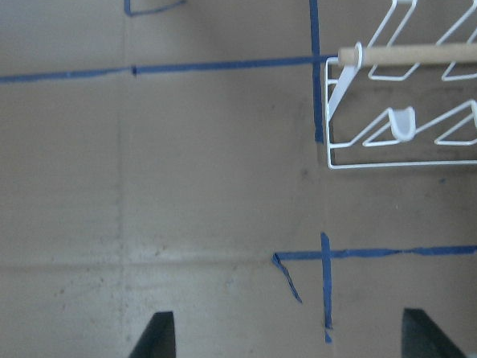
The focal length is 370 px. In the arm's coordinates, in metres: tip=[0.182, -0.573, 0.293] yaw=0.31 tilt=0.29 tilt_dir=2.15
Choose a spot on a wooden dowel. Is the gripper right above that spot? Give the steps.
Wooden dowel: pixel (434, 52)
Spot straight below the gripper: (289, 273)
Error right in the picture ≈ 0.117 m
Error up in the picture ≈ 0.177 m
Picture right, in the arm's axes = (cos(yaw), sin(yaw)) = (cos(0.31), sin(0.31)) = (0.952, 0.305)
Picture up, in the arm's axes = (-sin(yaw), cos(yaw)) = (-0.305, 0.952)
Move = error right × picture right + error up × picture up = 0.117 × (0.952, 0.305) + 0.177 × (-0.305, 0.952) = (0.057, 0.204) m
New position = tip + move = (0.182, -0.573) + (0.057, 0.204) = (0.239, -0.369) m
Distance to move = √(0.057² + 0.204²) = 0.212 m
Lined up (within 0.02 m)? 0.212 ≥ 0.02, so no
